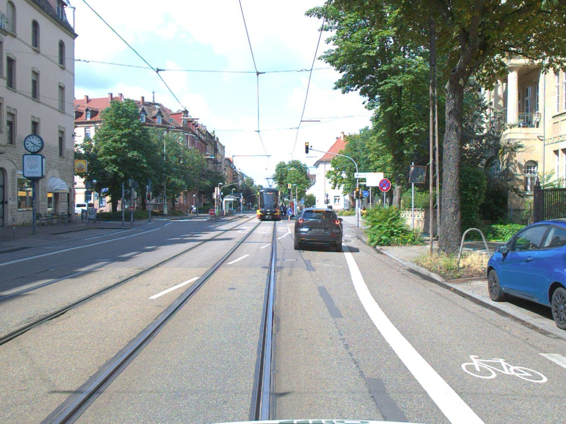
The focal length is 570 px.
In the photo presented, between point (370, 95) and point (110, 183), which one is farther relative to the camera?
point (110, 183)

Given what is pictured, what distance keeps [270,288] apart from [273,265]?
4798 millimetres

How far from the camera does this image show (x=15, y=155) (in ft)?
125

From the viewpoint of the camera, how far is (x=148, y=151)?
67889mm

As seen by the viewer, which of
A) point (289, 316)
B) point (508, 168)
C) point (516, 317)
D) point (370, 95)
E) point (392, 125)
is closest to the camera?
point (289, 316)

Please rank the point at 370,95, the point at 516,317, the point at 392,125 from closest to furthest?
the point at 516,317, the point at 392,125, the point at 370,95

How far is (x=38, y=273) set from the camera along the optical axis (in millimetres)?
13777

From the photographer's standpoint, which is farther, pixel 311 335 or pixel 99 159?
pixel 99 159

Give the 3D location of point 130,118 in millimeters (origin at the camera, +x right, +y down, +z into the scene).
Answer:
(-17770, -10459, 66975)

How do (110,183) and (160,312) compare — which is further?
(110,183)

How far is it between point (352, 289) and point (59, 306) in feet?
17.1

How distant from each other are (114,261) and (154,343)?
34.3ft

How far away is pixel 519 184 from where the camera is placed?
31295mm

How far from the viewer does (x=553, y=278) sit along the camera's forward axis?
8.14m

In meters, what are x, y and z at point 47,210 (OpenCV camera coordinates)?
(-17.67, -0.11, 43.26)

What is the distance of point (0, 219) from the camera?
3564cm

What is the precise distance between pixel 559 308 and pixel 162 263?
10868mm

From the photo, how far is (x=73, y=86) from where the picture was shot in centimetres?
4869

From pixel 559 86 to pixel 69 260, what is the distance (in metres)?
25.7

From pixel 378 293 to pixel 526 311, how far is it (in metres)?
2.66

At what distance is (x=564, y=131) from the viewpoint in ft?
95.6

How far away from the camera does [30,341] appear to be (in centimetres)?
671

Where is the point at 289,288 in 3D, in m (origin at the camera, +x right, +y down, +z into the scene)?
(0.13, 1.41, 11.10)
